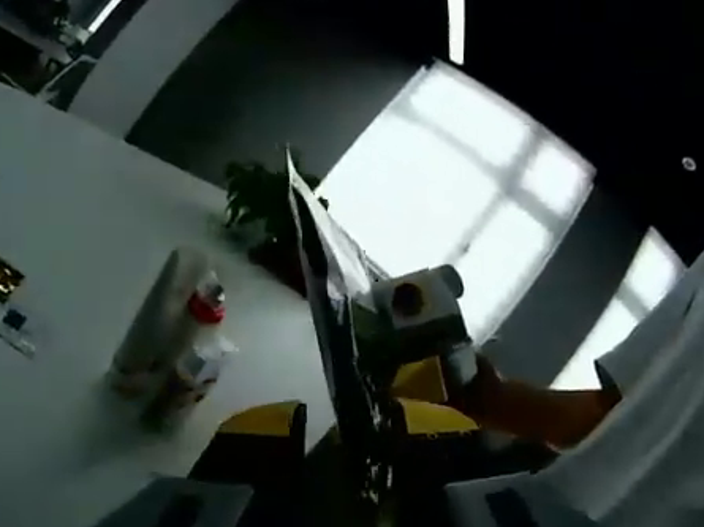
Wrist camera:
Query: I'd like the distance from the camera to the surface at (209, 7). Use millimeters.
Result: 2091 mm.
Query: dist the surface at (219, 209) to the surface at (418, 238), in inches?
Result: 63.2 in.
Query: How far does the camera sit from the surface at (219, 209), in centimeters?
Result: 127.6 cm.
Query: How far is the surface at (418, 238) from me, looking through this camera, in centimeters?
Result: 249.7 cm.
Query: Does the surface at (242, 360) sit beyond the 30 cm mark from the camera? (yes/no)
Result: Yes.
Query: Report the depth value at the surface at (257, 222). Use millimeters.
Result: 1182 mm.
